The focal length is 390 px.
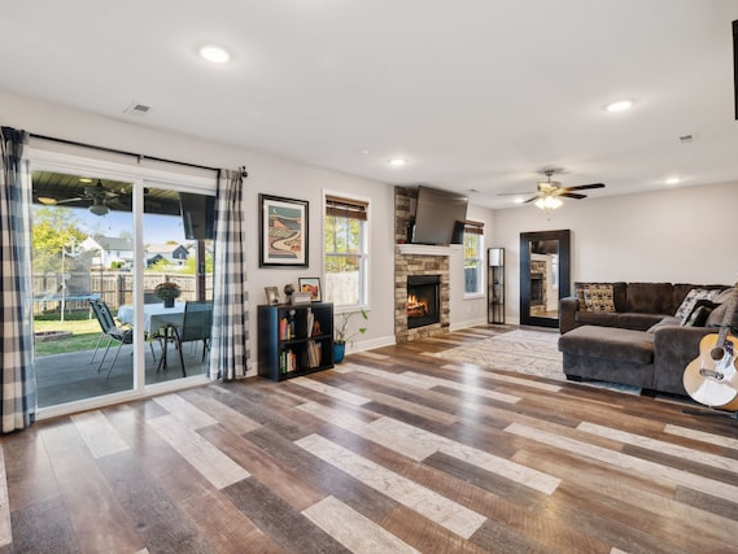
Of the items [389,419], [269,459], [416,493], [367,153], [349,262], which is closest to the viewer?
[416,493]

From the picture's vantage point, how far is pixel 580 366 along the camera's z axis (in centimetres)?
407

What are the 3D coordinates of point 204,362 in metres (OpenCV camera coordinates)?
(-1.84, 0.95, 4.36)

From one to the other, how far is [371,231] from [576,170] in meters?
2.91

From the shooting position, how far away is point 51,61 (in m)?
2.54

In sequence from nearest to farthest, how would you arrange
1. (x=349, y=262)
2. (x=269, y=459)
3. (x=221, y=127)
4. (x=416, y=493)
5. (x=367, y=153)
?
1. (x=416, y=493)
2. (x=269, y=459)
3. (x=221, y=127)
4. (x=367, y=153)
5. (x=349, y=262)

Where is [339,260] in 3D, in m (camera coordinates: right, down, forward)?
(-0.42, -0.24, 5.53)

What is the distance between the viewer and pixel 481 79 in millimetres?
2772

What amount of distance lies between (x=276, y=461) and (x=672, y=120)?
170 inches

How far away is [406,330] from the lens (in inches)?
252

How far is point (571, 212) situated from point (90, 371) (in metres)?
7.99

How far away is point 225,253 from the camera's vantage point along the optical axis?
4.12m

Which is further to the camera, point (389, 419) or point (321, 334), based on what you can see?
point (321, 334)

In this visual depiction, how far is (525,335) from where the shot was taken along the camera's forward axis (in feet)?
22.9

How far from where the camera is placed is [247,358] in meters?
4.29

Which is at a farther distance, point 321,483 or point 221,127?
point 221,127

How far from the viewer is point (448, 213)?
6.73 meters

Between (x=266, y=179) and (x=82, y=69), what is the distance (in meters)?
2.08

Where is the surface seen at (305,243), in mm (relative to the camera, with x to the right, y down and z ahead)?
(-805, -427, 4942)

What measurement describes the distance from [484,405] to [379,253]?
308 centimetres

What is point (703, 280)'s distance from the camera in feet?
20.3

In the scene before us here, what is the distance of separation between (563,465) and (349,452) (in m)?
1.33
